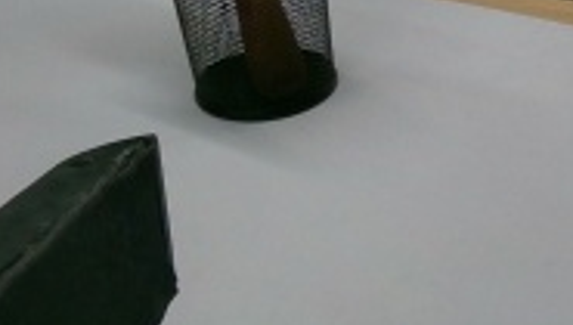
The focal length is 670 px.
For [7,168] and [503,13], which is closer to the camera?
[7,168]

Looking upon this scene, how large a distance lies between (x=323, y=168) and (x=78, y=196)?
9.97 inches

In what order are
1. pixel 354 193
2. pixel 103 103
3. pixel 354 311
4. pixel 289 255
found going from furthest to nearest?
pixel 103 103 → pixel 354 193 → pixel 289 255 → pixel 354 311

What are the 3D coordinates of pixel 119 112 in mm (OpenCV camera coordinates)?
(-91, -29, 403)

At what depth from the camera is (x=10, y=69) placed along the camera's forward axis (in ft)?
1.548

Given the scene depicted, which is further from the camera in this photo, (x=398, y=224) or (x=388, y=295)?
(x=398, y=224)

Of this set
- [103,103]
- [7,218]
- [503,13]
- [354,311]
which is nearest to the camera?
[7,218]

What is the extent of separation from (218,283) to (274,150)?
3.66 inches

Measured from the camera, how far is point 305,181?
32.2cm

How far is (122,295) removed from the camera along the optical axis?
0.281 ft

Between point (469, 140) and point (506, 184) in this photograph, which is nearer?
point (506, 184)

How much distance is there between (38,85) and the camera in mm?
446

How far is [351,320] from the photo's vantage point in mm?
247

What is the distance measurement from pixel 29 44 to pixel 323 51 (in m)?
0.235

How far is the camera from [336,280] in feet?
0.869

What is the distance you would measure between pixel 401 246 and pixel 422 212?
0.023 meters

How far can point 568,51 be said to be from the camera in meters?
0.397

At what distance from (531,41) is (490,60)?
0.038 m

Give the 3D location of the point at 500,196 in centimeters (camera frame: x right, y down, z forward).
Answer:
(9.6, 1.6, 29.2)

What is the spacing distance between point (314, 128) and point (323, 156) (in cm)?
2.8

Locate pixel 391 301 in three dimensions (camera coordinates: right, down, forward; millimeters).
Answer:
(40, 52, 251)

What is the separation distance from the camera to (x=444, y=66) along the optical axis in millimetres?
403

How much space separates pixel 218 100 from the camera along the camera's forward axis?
37.8 cm
